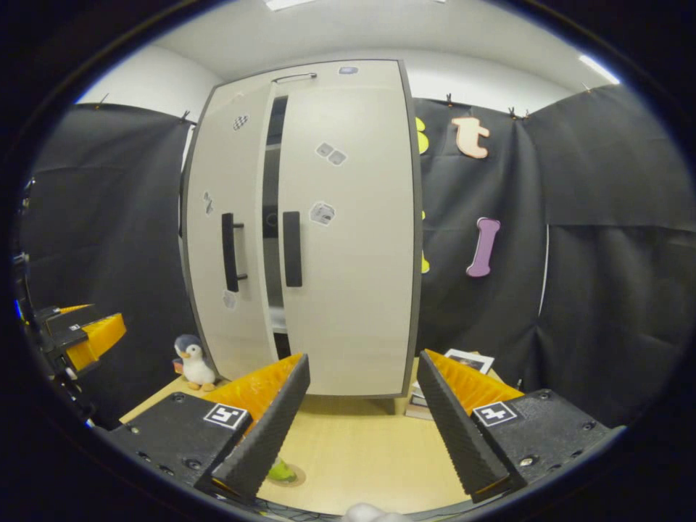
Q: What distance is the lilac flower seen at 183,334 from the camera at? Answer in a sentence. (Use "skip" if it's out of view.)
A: skip
Q: From where this photo was taken, how far away is the pale cabinet seen at 305,232? Tell me briefly. (Use "skip" if it's out of view.)
A: Approximately 39.4 cm.
Q: If you stretched a string from pixel 198,214 straight to pixel 410,222, how long would it be? Tell me briefly.
A: Best guess: 42.1 cm.
Q: Could you work out the distance between pixel 349,237 and pixel 185,386? Answer in a sentence.
A: My estimate is 78.6 cm.
